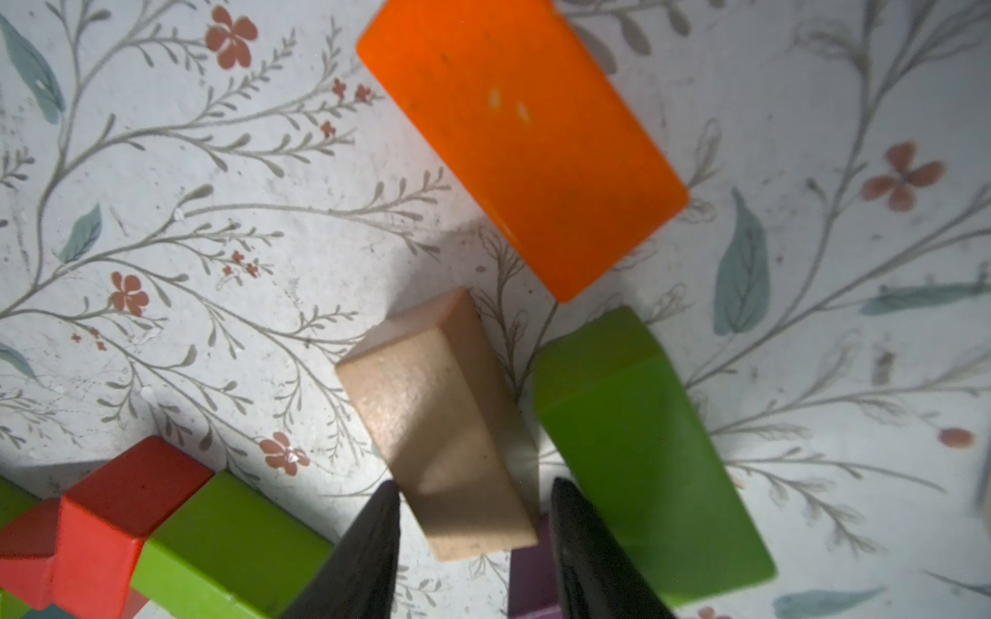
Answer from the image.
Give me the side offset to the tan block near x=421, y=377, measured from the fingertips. 1.4 centimetres left
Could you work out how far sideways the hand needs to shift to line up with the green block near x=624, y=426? 3.1 centimetres right
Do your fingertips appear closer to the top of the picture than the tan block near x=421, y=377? no
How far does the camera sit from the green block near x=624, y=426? 7.5 centimetres
